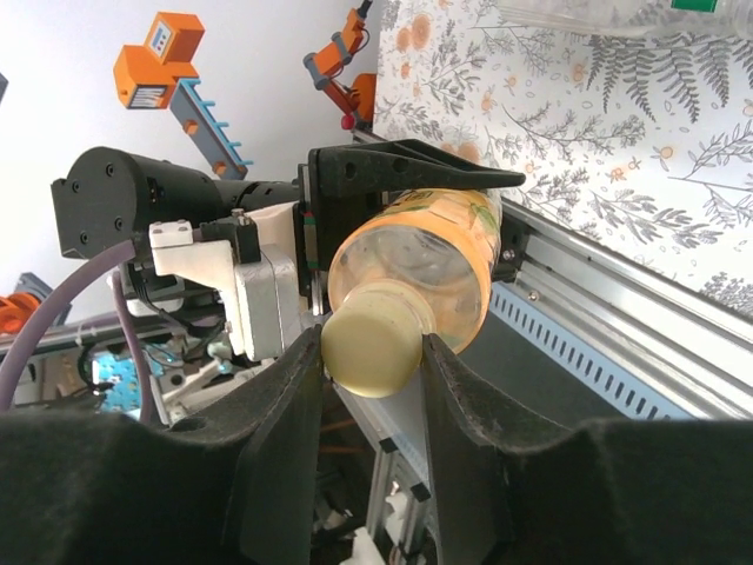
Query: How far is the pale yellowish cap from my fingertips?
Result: ~0.013 metres
